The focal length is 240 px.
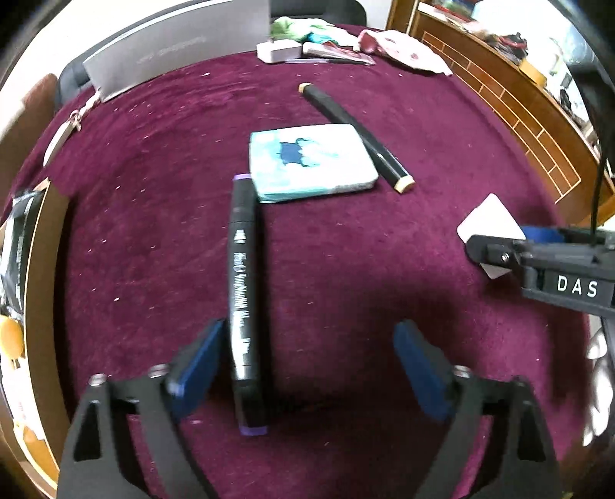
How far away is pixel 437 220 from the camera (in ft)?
0.485

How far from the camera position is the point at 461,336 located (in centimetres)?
11.9

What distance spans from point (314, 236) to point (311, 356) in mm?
68

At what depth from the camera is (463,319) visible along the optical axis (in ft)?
0.405

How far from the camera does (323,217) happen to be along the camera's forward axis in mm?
142

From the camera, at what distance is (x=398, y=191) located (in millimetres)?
154

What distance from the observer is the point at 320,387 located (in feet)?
0.353

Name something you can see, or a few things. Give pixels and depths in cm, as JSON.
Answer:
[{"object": "tan-capped marker", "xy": [380, 154], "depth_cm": 14.9}, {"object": "purple-capped marker", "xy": [246, 303], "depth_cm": 10.8}, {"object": "tissue pack", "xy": [311, 161], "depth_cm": 13.7}]

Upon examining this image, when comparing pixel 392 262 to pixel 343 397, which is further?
pixel 392 262

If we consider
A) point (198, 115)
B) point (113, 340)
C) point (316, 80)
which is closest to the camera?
point (113, 340)

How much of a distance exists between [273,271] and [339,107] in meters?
0.148

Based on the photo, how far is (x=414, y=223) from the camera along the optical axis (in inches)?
5.71

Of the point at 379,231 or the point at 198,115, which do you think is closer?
the point at 379,231

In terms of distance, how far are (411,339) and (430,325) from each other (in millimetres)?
48

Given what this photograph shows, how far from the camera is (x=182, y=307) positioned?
0.118 meters

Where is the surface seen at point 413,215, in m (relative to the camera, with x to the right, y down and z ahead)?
(0.071, -0.030, 0.147)

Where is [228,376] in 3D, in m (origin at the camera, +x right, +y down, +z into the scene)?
(-0.042, 0.061, 0.107)

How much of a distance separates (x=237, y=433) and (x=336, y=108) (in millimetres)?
237
